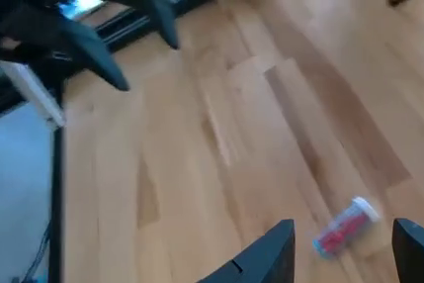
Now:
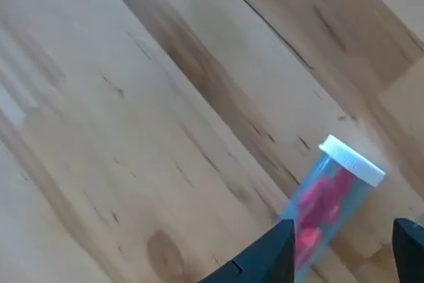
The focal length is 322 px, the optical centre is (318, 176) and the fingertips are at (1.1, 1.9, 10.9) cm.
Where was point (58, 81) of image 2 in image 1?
[251, 152]
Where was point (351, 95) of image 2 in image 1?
[374, 187]
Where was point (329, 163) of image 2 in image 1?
[356, 207]
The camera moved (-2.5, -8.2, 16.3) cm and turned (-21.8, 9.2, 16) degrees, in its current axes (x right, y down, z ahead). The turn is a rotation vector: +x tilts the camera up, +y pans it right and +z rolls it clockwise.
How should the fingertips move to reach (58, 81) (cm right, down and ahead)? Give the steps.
In image 1: (251, 152)
Lens distortion: small
With the camera's turn undone = (251, 152) rotated by (21.8, -9.2, -16) degrees = (161, 47)
Parallax in x = 161 − 58 = 103 px
Pixels from centre = 161 − 318 = -157 px
Depth = (focal length × move right − pixels from centre × move ahead) ÷ parallax = (322 × (-2.5) − (-157) × 16.3) ÷ 103 = (-805 − (-2559.1)) ÷ 103 = 1754.1 ÷ 103 = 17.0 cm
Right of the camera ≈ -13.9 cm
Down from the camera ≈ -5.1 cm
From the fingertips = (right, down, depth) − fingertips = (-13.9, -5.1, 17.0) − (1.1, 1.9, 10.9) = (-15.0, -7.0, 6.1) cm
Would the fingertips close on that exact spot? no
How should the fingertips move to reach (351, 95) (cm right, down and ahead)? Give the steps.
In image 1: (374, 187)
Lens distortion: small
With the camera's turn undone = (374, 187) rotated by (21.8, -9.2, -16) degrees = (307, 52)
Parallax in x = 307 − 351 = -44 px
Pixels from centre = 307 − 318 = -11 px
Depth = (focal length × move right − pixels from centre × move ahead) ÷ parallax = (322 × (-2.5) − (-11) × 16.3) ÷ (-44) = (-805 − (-179.3)) ÷ (-44) = -625.7 ÷ (-44) = 14.2 cm
Right of the camera = (x − centre x) × depth ÷ focal length = (351 − 318) × 14.2 ÷ 322 = 1.5 cm
Down from the camera = (y − centre y) × depth ÷ focal length = (95 − 176) × 14.2 ÷ 322 = -3.6 cm
From the fingertips = (right, down, depth) − fingertips = (1.5, -3.6, 14.2) − (1.1, 1.9, 10.9) = (0.4, -5.5, 3.3) cm
Would the fingertips close on that exact spot? no
